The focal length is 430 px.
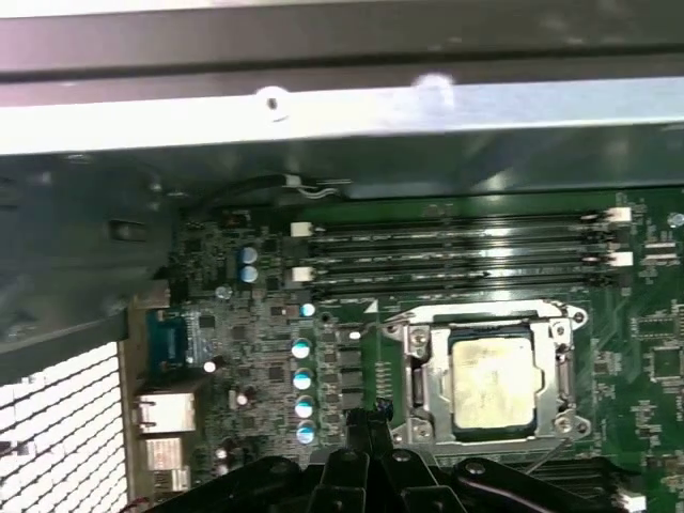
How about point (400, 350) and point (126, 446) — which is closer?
point (126, 446)

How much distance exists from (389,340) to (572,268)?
3.87 inches

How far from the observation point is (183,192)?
0.16 meters

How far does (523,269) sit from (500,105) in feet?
0.55

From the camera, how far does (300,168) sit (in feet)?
0.51

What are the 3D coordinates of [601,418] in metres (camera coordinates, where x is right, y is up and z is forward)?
(0.134, -0.080, 0.215)

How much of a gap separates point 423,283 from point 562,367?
80 mm

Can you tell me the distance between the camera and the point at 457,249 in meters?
0.21

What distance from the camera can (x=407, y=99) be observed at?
6.1 centimetres

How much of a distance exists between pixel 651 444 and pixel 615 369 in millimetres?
43

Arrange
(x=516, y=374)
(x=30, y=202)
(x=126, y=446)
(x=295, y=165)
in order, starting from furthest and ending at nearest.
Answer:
(x=516, y=374), (x=126, y=446), (x=295, y=165), (x=30, y=202)

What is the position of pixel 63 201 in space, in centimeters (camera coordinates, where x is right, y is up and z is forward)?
(-6.5, 1.4, 9.9)

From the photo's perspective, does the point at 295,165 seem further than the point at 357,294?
No

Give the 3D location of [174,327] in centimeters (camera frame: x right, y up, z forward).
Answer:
(-8.2, -3.2, 20.8)

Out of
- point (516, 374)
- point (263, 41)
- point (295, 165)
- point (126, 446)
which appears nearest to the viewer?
point (263, 41)

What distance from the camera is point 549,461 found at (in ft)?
0.70

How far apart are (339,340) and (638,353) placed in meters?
0.15

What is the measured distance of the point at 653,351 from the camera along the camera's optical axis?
0.705 feet

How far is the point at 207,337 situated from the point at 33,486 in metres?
0.10

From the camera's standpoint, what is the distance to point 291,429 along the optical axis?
0.21 metres

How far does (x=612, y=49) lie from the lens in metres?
0.06

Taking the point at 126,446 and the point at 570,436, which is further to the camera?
the point at 570,436

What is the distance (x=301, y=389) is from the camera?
21.1 cm
